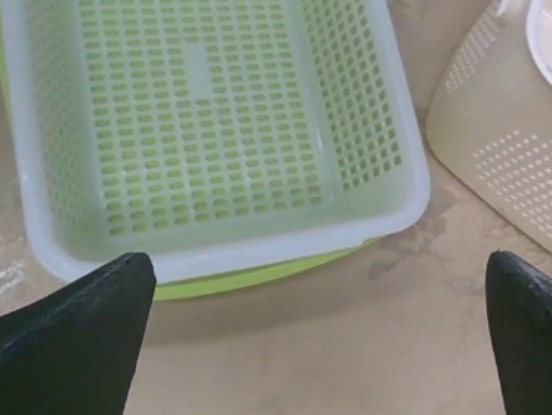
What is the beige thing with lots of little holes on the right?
It looks like a beige plastic basket, partly out of view.
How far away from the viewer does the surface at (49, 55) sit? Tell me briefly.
About 45.4 cm.
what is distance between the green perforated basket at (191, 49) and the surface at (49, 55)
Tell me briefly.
Looks like 12.3 cm.
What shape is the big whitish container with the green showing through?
Rectangular with rounded corners
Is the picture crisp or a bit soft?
A bit soft
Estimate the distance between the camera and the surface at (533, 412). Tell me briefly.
Approximately 11.3 cm.
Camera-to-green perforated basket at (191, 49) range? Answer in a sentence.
I'd estimate 53.9 cm.
